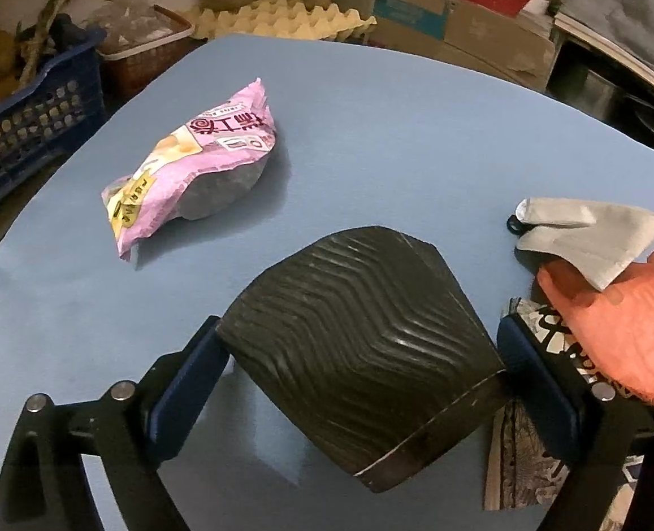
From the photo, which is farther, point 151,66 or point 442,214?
point 151,66

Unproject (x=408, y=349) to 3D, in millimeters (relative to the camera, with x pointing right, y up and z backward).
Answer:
(20, -22, -86)

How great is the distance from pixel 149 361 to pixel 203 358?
4.7cm

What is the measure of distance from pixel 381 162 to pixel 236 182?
89mm

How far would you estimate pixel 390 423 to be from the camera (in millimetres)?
78

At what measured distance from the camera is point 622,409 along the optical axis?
0.054 meters

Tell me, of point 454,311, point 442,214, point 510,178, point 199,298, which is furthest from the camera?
point 510,178

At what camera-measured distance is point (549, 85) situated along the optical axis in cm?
60.6

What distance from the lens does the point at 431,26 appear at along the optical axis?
50.0 cm

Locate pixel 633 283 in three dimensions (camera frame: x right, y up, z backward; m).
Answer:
(0.115, -0.011, -0.095)

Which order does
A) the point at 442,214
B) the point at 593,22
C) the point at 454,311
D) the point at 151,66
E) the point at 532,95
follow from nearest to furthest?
the point at 454,311 → the point at 442,214 → the point at 532,95 → the point at 151,66 → the point at 593,22

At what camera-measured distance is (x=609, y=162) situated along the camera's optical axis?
232mm

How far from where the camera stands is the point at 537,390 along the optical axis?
7.9cm

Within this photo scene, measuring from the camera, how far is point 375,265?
10.1 centimetres

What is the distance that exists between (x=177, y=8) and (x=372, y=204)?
1.958 feet

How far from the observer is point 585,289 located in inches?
4.38

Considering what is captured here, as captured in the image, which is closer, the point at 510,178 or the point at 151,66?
the point at 510,178

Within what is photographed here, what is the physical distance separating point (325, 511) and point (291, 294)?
0.261ft

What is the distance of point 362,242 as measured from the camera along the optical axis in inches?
4.22

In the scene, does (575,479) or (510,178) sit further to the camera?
(510,178)

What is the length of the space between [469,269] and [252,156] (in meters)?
0.117

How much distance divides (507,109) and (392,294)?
0.254m

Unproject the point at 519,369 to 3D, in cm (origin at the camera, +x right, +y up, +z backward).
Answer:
(5.7, -3.4, -9.2)
